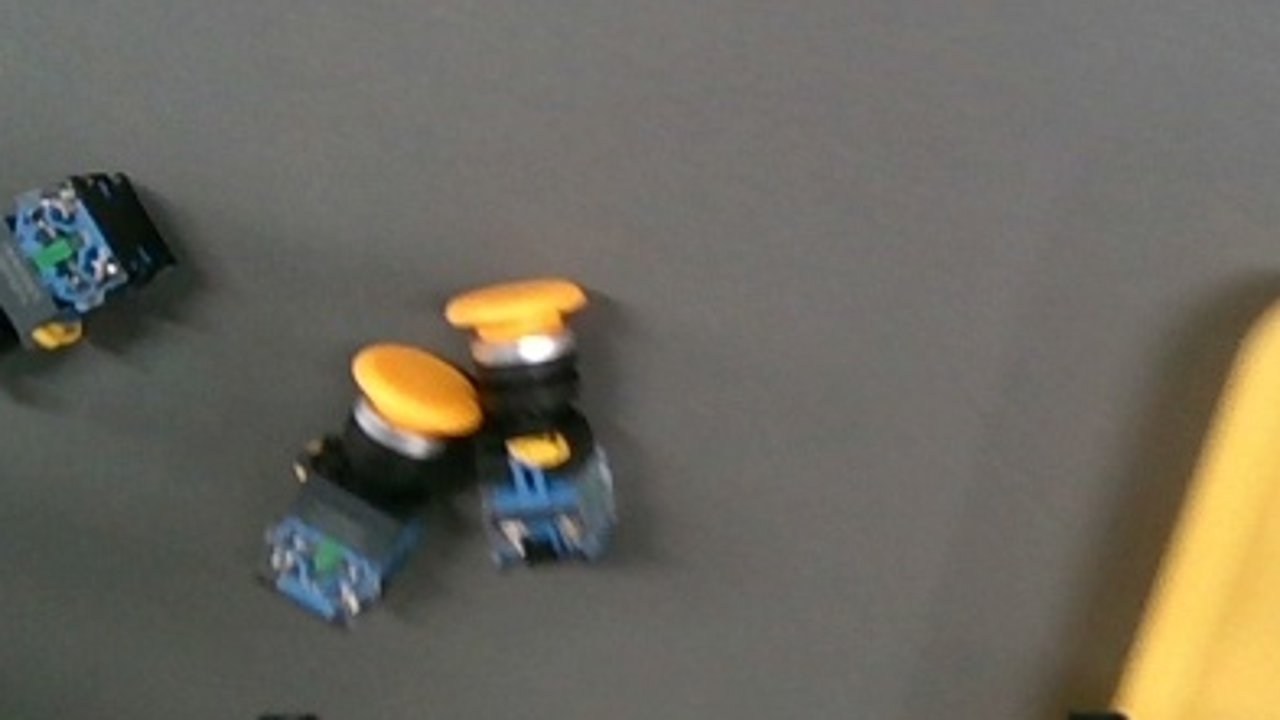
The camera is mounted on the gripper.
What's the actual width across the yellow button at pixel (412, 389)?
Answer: 3.3 cm or so.
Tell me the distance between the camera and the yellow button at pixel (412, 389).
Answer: Maybe 35.8 cm.
